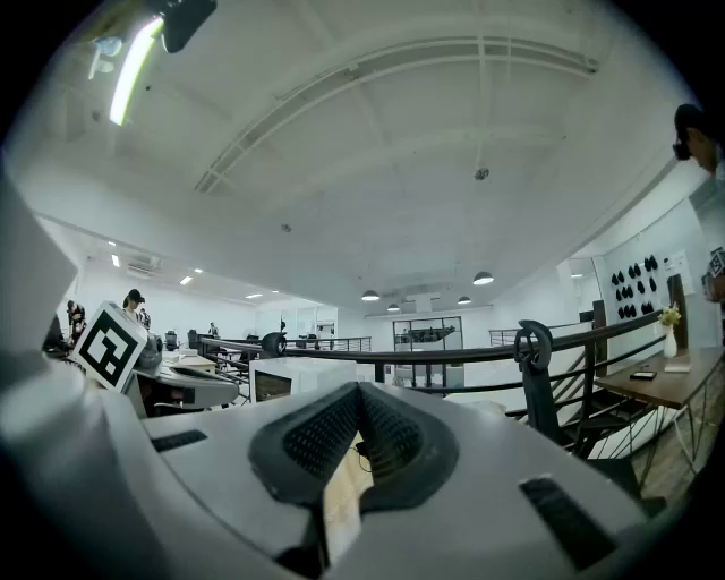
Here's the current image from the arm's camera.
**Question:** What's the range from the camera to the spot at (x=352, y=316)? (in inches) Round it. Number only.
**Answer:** 282

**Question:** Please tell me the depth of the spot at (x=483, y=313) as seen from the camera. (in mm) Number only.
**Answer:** 6134

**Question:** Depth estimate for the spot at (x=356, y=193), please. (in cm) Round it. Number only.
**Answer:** 269

